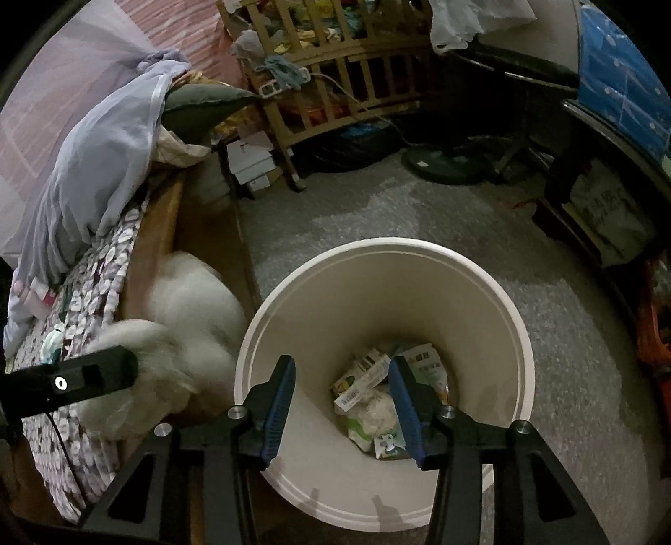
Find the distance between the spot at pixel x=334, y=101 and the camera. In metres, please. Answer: The camera sees the spot at pixel x=334, y=101 at a depth of 0.747 meters.
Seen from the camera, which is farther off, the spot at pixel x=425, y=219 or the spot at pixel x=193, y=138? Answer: Between the spot at pixel x=425, y=219 and the spot at pixel x=193, y=138, the object deeper in the scene is the spot at pixel x=425, y=219.
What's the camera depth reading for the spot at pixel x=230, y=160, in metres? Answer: The distance between the lens and the spot at pixel x=230, y=160 is 0.917 meters.
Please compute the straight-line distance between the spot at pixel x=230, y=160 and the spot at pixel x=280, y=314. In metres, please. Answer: The Euclidean distance from the spot at pixel x=230, y=160 to the spot at pixel x=280, y=314 measures 0.967 meters.
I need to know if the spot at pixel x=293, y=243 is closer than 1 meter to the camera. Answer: yes
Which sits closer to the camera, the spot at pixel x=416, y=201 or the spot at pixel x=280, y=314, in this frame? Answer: Comparing the spot at pixel x=416, y=201 and the spot at pixel x=280, y=314, the smaller distance from the camera belongs to the spot at pixel x=280, y=314.
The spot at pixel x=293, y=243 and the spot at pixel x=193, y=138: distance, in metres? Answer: distance from the spot at pixel x=293, y=243 to the spot at pixel x=193, y=138 is roughly 0.511 meters
